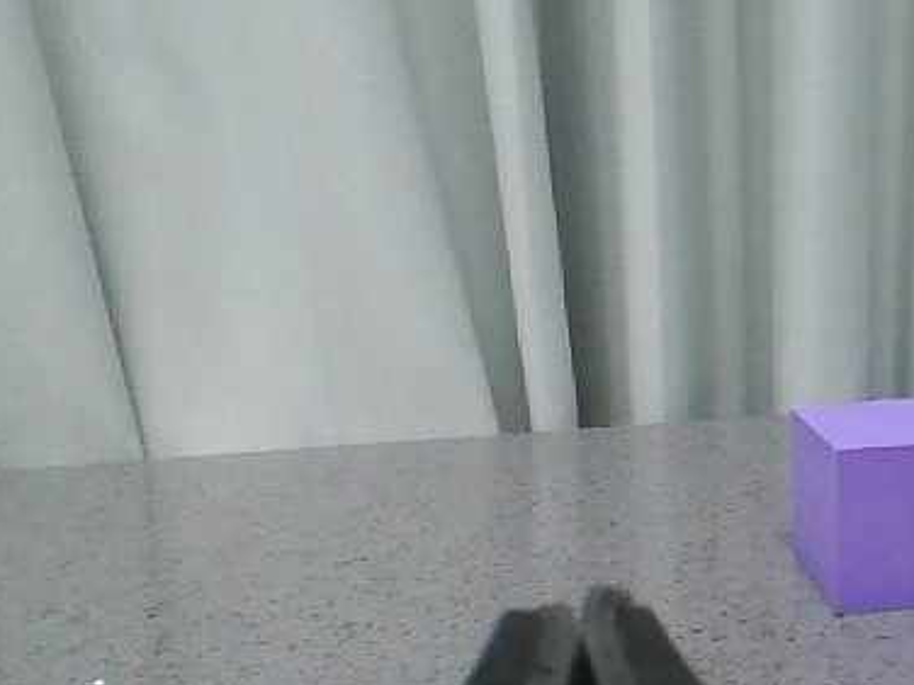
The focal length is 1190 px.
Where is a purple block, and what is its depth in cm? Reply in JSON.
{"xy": [903, 482], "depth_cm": 40.2}
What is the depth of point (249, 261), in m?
0.650
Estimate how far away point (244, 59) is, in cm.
62.3
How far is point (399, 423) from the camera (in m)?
0.673
